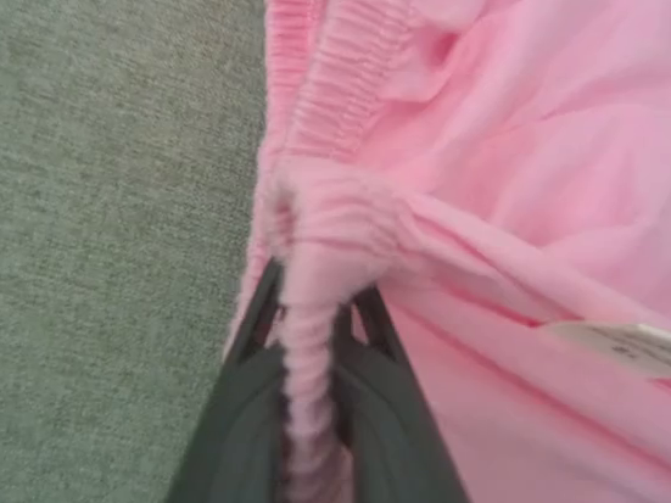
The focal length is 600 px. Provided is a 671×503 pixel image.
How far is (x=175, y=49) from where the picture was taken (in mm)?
138

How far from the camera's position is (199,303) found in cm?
13.5

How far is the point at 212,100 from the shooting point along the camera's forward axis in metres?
0.140

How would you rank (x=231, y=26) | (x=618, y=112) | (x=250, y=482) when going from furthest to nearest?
1. (x=618, y=112)
2. (x=231, y=26)
3. (x=250, y=482)

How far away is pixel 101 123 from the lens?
13.0cm

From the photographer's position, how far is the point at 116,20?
134 millimetres

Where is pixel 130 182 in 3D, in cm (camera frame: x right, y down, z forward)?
(-4.5, -1.5, 13.2)

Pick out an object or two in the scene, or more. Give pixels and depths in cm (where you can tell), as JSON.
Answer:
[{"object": "white label", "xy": [647, 348]}, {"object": "gathered elastic waistband", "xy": [341, 51], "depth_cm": 12.9}]

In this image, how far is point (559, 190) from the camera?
16.5 centimetres

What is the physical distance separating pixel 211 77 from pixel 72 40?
0.031m

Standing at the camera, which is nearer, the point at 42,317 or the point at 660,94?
the point at 42,317

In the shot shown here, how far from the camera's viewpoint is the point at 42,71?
12.7 cm

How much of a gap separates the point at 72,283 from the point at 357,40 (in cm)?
8.0

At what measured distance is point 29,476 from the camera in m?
0.121

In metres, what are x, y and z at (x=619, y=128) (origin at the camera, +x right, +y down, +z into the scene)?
(0.086, -0.037, 0.178)

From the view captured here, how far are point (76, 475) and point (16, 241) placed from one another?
48 mm

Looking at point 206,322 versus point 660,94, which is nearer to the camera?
point 206,322

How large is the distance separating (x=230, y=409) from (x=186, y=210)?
0.072 m
